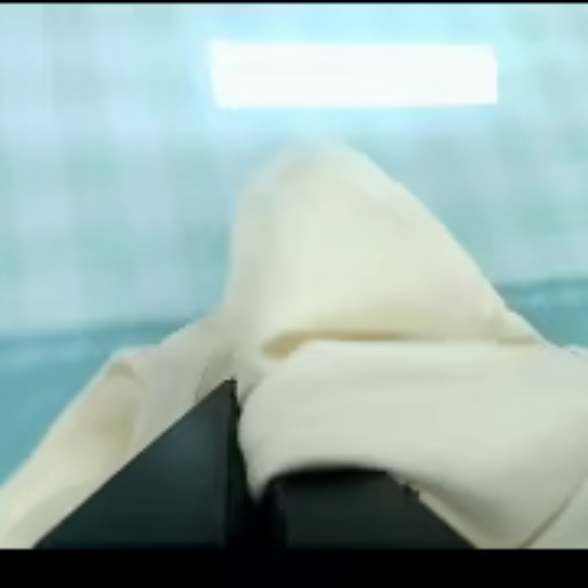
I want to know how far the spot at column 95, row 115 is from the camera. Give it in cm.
61.8 centimeters

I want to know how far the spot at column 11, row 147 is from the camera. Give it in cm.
58.8 centimeters

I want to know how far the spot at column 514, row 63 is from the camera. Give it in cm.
71.3 centimeters

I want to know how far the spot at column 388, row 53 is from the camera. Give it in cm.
69.1 centimeters

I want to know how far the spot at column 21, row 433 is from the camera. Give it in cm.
49.3 centimeters

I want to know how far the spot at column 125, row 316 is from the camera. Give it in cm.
55.4 centimeters

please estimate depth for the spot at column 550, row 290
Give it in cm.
65.0 centimeters

